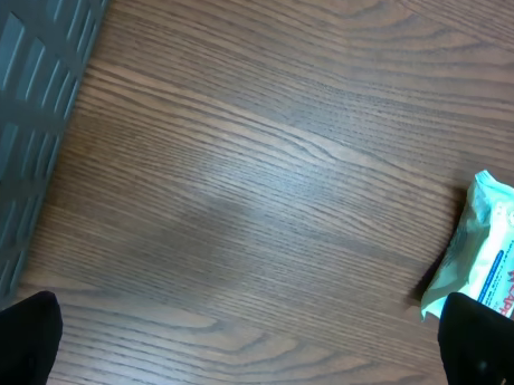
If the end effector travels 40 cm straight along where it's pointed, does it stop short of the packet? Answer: no
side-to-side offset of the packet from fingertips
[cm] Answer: right 19.8
